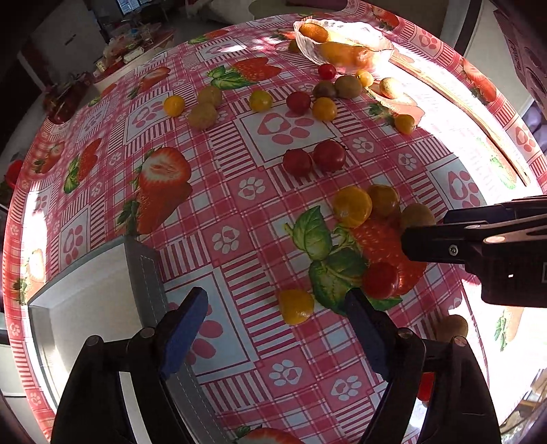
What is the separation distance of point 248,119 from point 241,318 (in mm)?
163

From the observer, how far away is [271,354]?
11.2 cm

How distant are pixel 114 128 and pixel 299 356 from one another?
333mm

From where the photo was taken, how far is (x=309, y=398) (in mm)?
100

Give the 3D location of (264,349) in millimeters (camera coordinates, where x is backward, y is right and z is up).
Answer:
(-113, -7, -70)

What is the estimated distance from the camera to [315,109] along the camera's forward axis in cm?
15.4

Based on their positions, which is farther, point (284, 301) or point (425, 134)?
point (425, 134)

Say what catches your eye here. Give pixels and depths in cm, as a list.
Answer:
- tablecloth (239, 212): 14.1 cm

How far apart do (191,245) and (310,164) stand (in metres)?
0.098

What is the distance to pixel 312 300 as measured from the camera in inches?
4.35

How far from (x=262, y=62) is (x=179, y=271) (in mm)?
262

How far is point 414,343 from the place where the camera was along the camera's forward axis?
0.060m

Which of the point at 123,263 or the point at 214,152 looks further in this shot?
the point at 214,152

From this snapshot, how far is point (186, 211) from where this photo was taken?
14.6 cm

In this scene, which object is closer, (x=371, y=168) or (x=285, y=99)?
(x=371, y=168)

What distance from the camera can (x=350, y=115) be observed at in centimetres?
16.4

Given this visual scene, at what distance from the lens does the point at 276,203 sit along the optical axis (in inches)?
5.56

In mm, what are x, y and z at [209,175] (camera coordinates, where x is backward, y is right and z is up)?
(-154, -51, 45)
